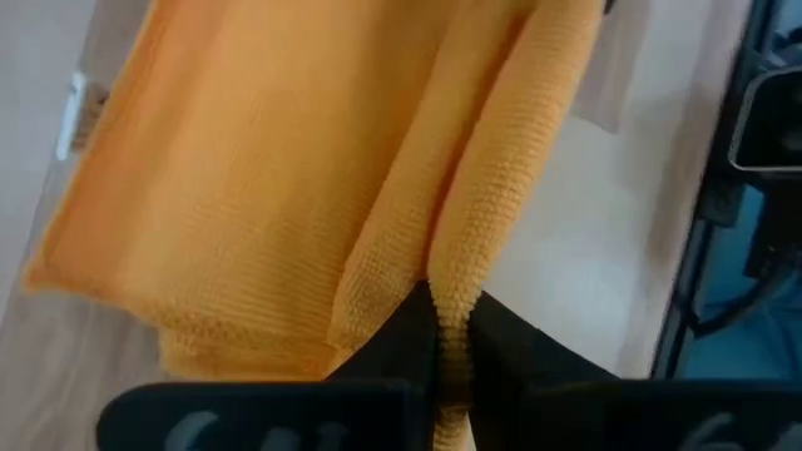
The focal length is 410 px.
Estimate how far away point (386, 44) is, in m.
0.130
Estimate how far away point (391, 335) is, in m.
0.074
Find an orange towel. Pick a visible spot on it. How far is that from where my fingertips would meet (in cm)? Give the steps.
Where the fingertips would meet: at (442, 300), depth ≈ 11.0 cm
Orange towel: at (327, 130), depth ≈ 12.7 cm
Forward = object depth − fingertip depth = 12.7 − 11.0 = 1.7 cm
Right of the fingertips ≈ -3.4 cm
Down from the fingertips ≈ -5.0 cm
Straight-line distance = √(forward² + right² + down²) = √(1.7² + (-3.4)² + (-5.0)²) = 6.3 cm
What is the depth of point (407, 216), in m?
0.107
